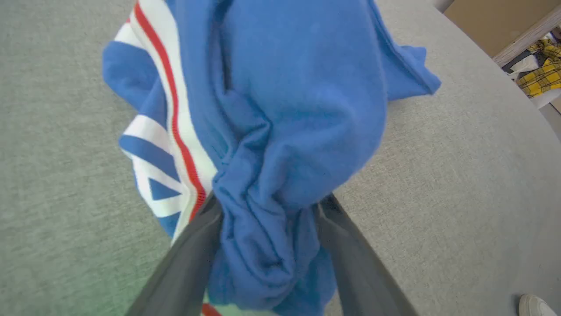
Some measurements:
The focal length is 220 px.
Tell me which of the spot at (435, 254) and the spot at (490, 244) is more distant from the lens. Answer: the spot at (490, 244)
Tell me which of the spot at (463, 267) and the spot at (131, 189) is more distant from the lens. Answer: the spot at (463, 267)
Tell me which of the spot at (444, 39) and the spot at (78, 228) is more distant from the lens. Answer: the spot at (444, 39)
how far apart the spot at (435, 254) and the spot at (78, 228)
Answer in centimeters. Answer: about 20 centimetres
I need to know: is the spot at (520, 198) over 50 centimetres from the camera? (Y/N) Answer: N
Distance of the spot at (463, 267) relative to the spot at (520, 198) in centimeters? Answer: about 13 centimetres
